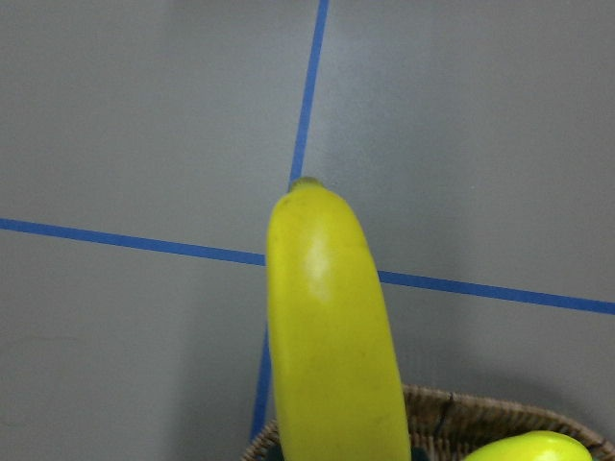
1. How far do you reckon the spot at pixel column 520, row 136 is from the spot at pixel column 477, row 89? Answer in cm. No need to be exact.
Just about 6 cm.
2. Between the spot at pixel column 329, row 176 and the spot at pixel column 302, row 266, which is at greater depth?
The spot at pixel column 329, row 176 is deeper.
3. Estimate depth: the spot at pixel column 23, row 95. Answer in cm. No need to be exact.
About 45 cm.
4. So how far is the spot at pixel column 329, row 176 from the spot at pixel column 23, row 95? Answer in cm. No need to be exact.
I get 32 cm.
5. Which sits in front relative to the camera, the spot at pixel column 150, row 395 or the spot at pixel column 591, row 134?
I'd say the spot at pixel column 150, row 395.
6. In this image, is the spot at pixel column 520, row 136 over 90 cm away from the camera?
no
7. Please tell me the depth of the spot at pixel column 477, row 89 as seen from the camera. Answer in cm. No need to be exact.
About 44 cm.
